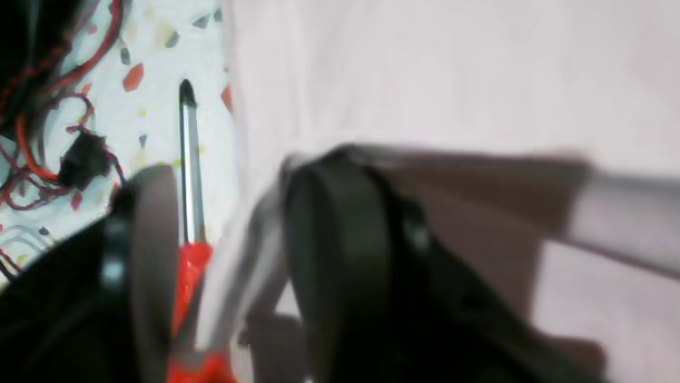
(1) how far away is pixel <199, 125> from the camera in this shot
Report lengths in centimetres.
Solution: It's about 25.3 cm away.
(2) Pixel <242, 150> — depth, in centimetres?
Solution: About 23.4 cm from the camera.
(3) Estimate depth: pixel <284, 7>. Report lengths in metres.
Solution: Roughly 0.241 m.
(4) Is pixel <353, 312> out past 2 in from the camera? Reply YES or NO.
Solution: YES
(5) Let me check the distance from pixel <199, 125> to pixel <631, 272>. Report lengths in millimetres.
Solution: Just about 169 mm.
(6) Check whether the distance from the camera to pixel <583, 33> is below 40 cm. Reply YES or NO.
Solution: YES
